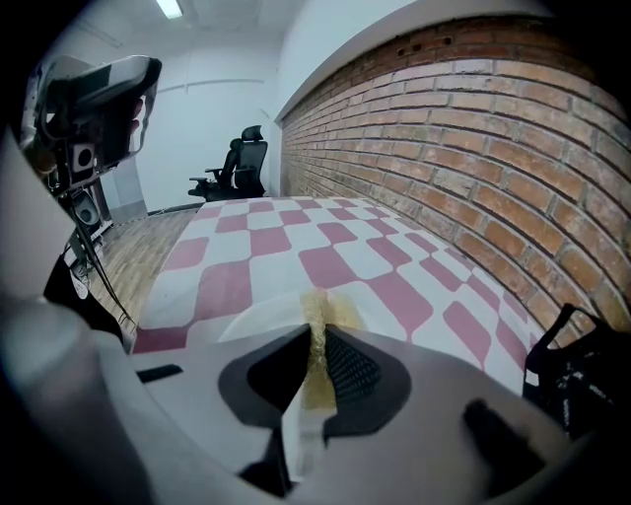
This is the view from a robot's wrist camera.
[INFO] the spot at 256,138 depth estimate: 141.3 cm
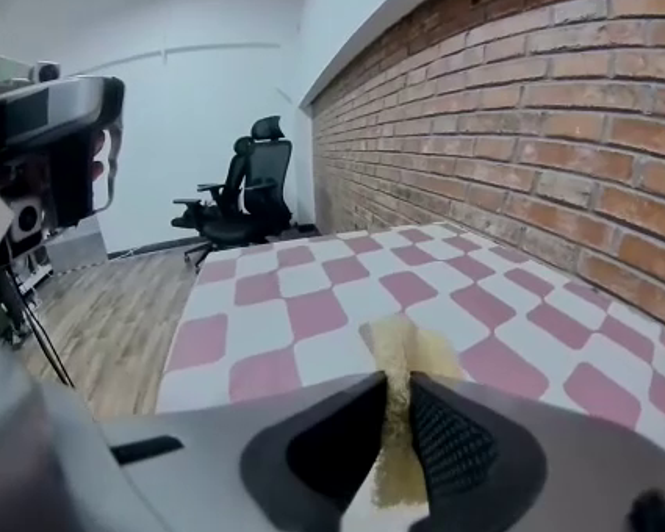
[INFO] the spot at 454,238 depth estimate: 49.7 cm
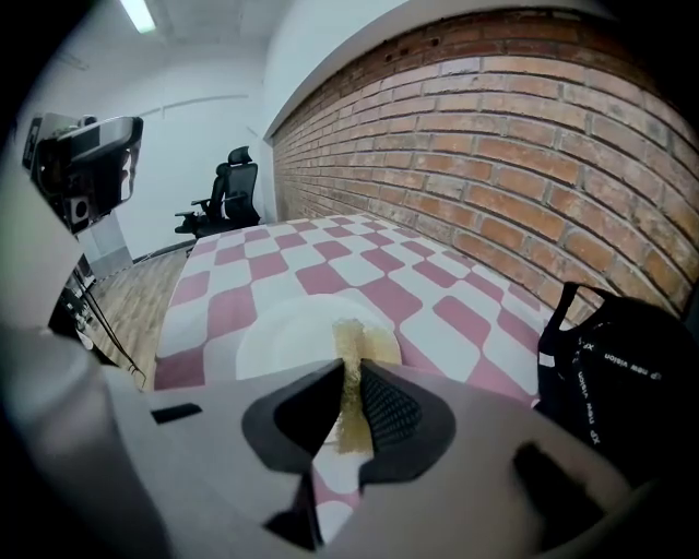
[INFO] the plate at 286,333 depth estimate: 16.8 cm
